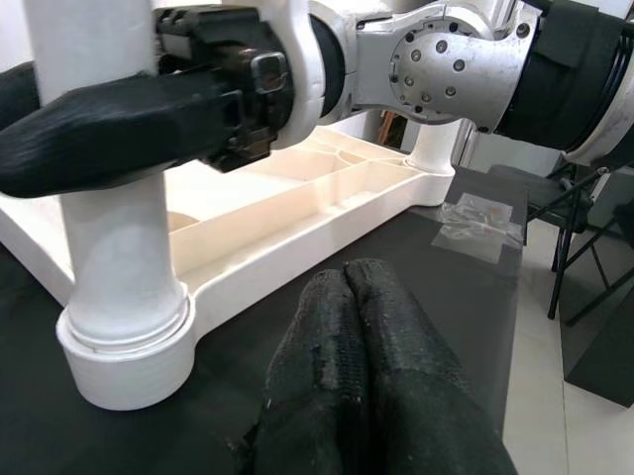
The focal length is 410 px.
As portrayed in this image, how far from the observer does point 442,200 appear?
0.488m

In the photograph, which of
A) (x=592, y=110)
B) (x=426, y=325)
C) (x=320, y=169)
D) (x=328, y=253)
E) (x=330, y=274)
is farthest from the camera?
(x=320, y=169)

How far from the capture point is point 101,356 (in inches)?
7.12

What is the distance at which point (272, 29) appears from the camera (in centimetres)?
14.6

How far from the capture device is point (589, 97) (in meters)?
0.175

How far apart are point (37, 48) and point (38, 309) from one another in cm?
18.7

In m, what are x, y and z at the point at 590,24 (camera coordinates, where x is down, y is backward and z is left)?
(-0.090, -0.170, -0.116)

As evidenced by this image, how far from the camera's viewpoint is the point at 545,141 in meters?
0.197

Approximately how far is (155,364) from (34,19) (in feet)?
0.478

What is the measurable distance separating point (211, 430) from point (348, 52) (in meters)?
0.193

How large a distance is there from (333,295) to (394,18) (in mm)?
163

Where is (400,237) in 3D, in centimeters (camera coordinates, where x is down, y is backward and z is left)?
(0.1, -40.6, -8.2)

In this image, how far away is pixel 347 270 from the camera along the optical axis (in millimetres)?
91

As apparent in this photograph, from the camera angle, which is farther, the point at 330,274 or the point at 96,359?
the point at 96,359

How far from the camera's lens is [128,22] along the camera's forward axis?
4.80 inches

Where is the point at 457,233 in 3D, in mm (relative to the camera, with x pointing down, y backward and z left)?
(-4, -436, -149)

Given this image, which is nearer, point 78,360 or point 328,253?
point 78,360

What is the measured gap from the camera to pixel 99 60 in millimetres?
121

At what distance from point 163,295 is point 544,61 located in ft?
0.670

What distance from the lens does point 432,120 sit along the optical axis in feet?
0.693

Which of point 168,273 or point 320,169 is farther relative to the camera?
point 320,169

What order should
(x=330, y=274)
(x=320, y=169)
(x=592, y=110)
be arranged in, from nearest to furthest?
1. (x=330, y=274)
2. (x=592, y=110)
3. (x=320, y=169)

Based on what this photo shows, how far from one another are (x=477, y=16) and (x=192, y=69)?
0.130 m
